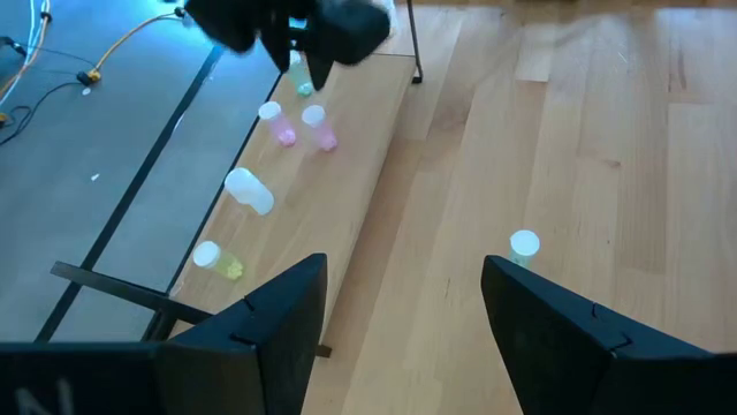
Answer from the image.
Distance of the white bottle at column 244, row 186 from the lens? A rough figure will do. 410 millimetres
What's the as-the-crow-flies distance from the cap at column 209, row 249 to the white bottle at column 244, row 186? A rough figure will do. 78 millimetres
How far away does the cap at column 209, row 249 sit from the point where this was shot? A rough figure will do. 379 millimetres
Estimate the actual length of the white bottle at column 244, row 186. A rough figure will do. 66 millimetres
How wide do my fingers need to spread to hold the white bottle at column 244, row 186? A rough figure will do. 34 millimetres
